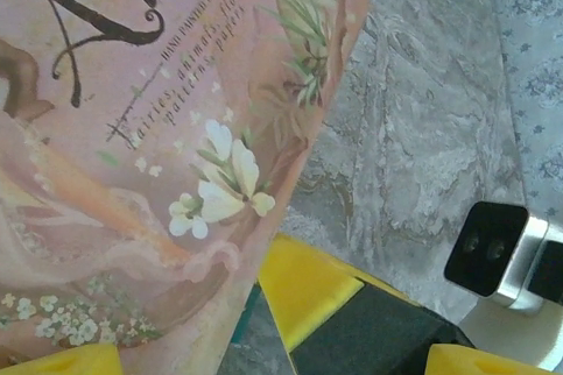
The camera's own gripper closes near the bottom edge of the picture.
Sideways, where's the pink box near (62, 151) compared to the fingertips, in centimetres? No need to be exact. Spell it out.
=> Left four centimetres
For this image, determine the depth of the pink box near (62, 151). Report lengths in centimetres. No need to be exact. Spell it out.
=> Nine centimetres
